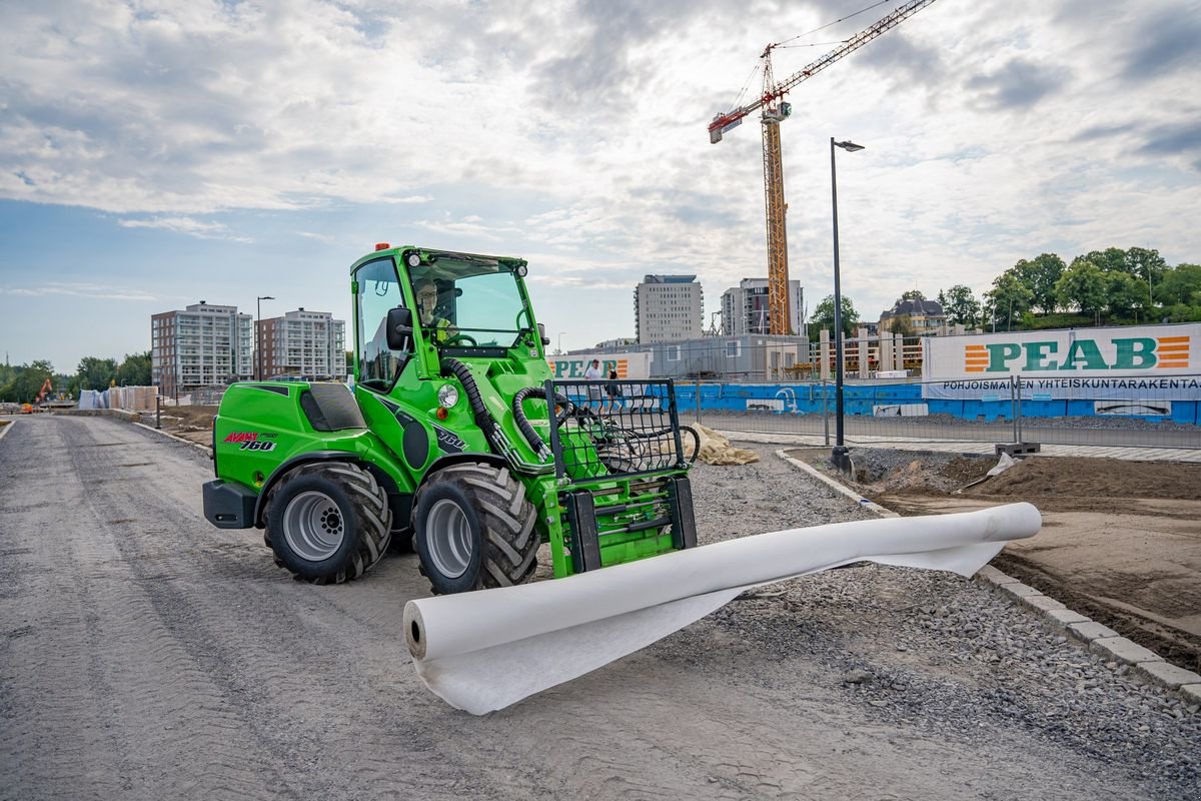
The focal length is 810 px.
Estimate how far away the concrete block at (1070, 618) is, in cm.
544.9
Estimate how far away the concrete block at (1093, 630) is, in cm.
518.4
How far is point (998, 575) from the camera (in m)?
6.504
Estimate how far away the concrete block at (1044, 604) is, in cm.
578.1
